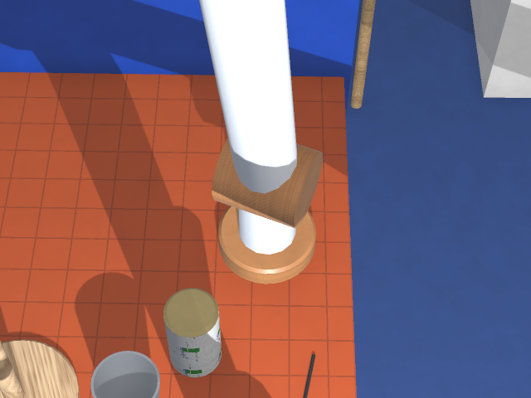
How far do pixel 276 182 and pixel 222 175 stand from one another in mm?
73

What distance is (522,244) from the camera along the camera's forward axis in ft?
7.76

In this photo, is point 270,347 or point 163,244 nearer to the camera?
point 270,347

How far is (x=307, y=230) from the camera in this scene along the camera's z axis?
1.39 meters

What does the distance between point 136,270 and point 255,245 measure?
16.9 centimetres

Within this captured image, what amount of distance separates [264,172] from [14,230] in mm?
428

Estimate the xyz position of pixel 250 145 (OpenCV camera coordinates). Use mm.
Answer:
(-16, -59, 1126)

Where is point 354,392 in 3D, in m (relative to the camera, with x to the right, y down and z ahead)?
(0.112, 0.244, 1.295)

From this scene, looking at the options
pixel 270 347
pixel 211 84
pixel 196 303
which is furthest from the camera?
pixel 211 84

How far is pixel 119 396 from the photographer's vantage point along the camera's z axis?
1.26 metres

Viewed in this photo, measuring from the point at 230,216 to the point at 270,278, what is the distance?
10.4cm

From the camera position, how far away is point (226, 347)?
1329 mm

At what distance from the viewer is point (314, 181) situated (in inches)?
50.92

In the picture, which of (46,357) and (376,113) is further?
(376,113)

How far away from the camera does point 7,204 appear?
1450 mm

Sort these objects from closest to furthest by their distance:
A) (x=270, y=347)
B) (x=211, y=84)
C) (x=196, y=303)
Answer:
(x=196, y=303), (x=270, y=347), (x=211, y=84)

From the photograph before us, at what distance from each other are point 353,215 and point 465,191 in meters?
0.28

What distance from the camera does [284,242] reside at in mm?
1355

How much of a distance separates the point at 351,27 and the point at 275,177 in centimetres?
38.6

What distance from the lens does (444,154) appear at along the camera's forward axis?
250.8cm

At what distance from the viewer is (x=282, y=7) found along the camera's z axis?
0.93 metres

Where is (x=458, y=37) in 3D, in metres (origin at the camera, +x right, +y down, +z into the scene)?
(0.511, -0.428, 2.723)
